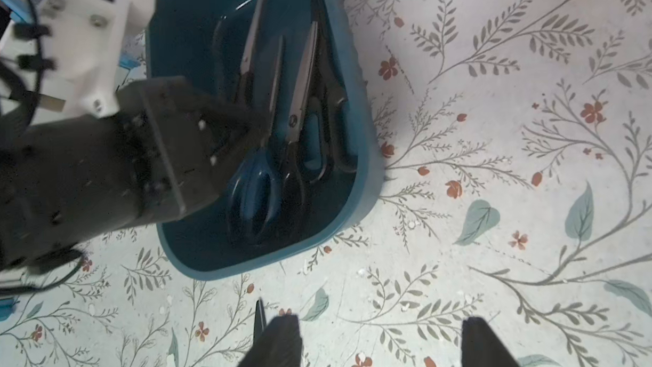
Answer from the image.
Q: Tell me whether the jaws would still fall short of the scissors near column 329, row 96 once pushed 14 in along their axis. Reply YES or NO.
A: NO
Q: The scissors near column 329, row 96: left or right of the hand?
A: left
